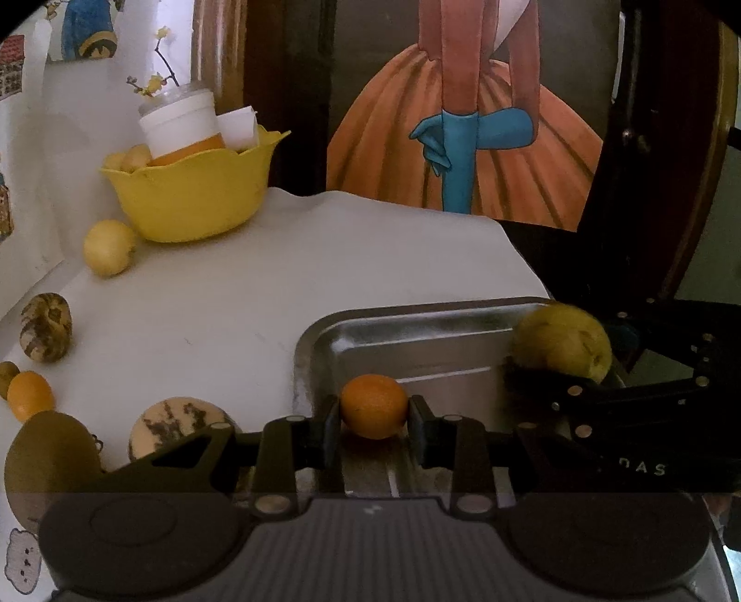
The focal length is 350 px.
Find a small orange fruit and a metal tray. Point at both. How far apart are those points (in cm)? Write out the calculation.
Small orange fruit: at (374, 405), depth ≈ 14.5 cm
Metal tray: at (324, 334), depth ≈ 21.3 cm
Offset across the image ≈ 4.2 cm
Depth offset = 21.3 - 14.5 = 6.8 cm
Total distance = √(offset across the image² + depth offset²) = √(4.2² + 6.8²) = 8.0 cm
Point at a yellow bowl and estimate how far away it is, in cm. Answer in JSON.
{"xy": [195, 199], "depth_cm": 27.2}
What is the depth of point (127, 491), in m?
0.053
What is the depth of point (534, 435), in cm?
8.7
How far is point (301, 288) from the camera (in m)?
0.269
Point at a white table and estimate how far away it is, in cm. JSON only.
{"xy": [278, 269], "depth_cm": 29.0}
